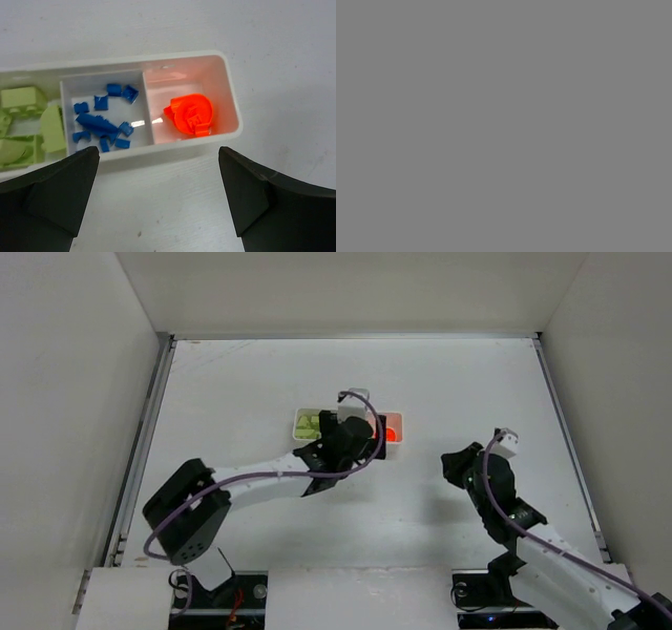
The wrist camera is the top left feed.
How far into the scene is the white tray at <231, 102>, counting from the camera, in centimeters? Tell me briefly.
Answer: Depth: 21.8 cm.
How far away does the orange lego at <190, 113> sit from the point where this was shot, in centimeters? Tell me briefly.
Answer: Somewhere near 23.6 cm.
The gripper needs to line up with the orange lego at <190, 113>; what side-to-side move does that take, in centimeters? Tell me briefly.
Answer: 3.0 cm right.
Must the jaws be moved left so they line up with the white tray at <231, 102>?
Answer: Nope.
